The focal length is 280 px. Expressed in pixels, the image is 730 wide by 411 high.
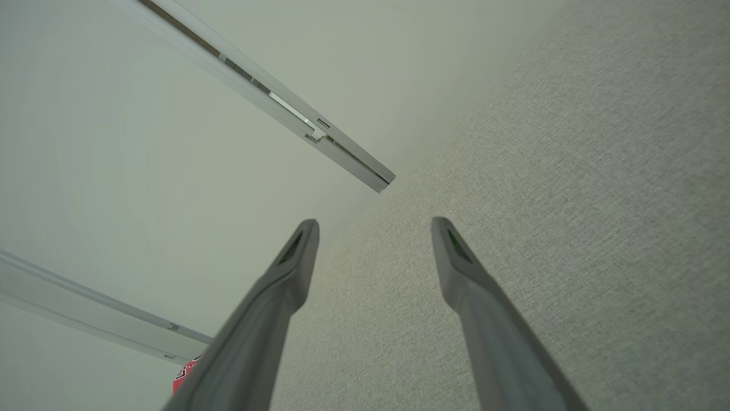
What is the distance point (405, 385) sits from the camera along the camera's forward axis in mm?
222

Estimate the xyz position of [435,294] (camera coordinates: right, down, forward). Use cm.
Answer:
(6.2, 7.9, 24.5)

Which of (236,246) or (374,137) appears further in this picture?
(236,246)

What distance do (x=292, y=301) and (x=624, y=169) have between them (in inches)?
8.65

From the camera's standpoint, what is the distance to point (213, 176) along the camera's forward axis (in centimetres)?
78.2

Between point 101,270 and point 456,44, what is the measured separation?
1.319 m

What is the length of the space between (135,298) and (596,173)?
138.0 cm

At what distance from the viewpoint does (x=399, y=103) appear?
0.690 meters

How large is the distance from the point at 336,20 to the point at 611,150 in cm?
58.6

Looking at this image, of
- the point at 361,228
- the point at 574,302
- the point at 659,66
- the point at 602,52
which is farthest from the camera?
the point at 361,228

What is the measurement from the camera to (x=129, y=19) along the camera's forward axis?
1.916 feet

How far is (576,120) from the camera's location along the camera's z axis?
0.231 meters

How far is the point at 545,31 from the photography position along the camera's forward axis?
1.171 feet

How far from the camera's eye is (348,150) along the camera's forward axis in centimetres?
76.0

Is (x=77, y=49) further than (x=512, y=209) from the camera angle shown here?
Yes

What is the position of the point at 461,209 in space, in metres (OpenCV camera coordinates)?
(0.096, 0.005, 0.280)

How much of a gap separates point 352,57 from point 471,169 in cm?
46.7

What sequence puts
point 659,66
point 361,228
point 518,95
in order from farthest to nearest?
point 361,228, point 518,95, point 659,66

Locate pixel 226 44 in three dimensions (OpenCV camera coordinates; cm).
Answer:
(-30.8, -35.6, 61.6)

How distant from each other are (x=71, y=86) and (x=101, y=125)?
0.106 m

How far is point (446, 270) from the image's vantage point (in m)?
0.087

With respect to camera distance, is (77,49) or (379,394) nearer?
(379,394)

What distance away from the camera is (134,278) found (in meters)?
0.983
